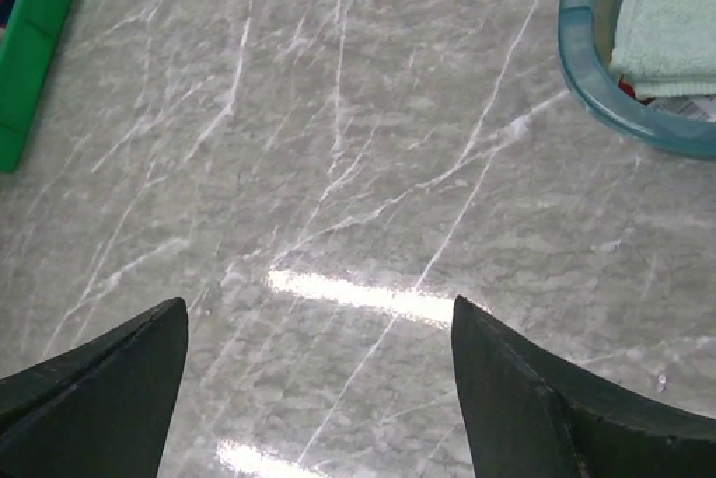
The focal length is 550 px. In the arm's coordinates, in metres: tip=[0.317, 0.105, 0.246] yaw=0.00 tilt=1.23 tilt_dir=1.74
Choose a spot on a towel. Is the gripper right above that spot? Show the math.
Towel: pixel (694, 37)
Spot straight below the gripper: (496, 376)
Offset right in the picture ≈ 0.131 m
Offset up in the picture ≈ 0.163 m
Picture right, in the arm's axes = (cos(yaw), sin(yaw)) = (cos(0.00), sin(0.00)) = (1.000, 0.000)
Picture up, in the arm's axes = (-sin(yaw), cos(yaw)) = (0.000, 1.000)
Move = offset right × picture right + offset up × picture up = 0.131 × (1.000, 0.000) + 0.163 × (0.000, 1.000) = (0.131, 0.163) m
Target = tip + move = (0.317, 0.105) + (0.131, 0.163) = (0.448, 0.268) m
Length of the move = √(0.131² + 0.163²) = 0.209 m
Lined up (within 0.02 m)? 0.209 ≥ 0.02, so no
